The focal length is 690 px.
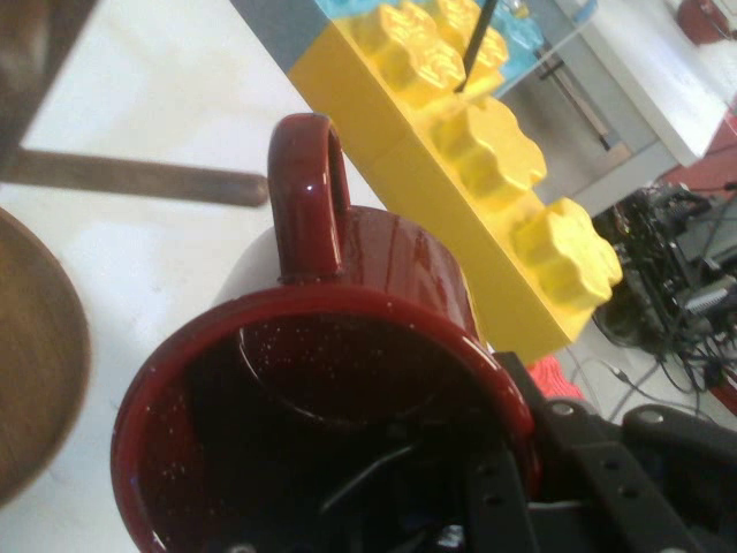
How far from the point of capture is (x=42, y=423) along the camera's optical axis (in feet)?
0.889

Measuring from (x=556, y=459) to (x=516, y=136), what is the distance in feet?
2.436

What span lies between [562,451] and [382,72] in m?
0.715

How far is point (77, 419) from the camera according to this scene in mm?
293

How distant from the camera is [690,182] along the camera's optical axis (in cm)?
229.2

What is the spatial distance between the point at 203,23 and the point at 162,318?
0.762ft

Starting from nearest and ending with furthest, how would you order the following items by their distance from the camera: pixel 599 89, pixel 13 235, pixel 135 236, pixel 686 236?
1. pixel 13 235
2. pixel 135 236
3. pixel 599 89
4. pixel 686 236

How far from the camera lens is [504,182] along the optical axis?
77.8 centimetres

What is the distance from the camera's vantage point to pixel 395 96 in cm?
78.9

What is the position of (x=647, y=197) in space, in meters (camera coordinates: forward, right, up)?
(1.987, 0.788, 0.221)

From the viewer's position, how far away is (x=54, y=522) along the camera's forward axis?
0.269 m

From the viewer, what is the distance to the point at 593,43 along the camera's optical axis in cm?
116.9

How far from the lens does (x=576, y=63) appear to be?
3.942 ft

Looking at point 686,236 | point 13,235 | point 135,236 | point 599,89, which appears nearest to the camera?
point 13,235

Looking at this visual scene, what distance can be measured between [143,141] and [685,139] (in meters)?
0.979

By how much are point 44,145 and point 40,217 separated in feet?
0.146

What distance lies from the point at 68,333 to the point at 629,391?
182.8 cm

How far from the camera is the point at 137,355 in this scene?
1.066ft

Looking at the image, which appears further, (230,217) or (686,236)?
(686,236)

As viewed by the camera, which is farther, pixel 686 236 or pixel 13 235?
pixel 686 236

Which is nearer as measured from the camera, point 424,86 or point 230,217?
point 230,217

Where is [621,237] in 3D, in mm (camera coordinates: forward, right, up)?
(1900, 683, 102)

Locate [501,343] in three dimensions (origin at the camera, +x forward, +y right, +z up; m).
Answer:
(0.829, 0.157, -0.082)
